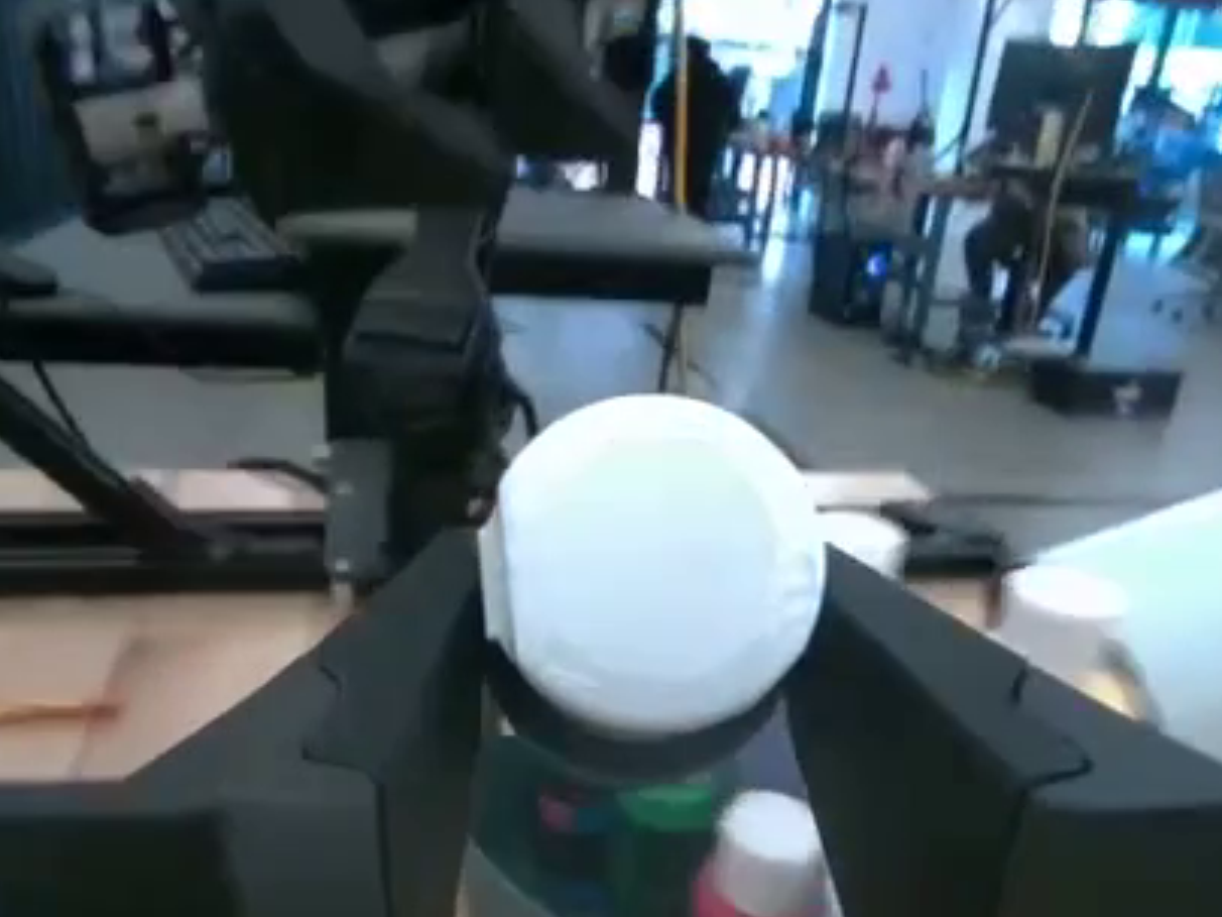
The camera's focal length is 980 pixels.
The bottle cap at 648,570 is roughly 3.0 centimetres across.
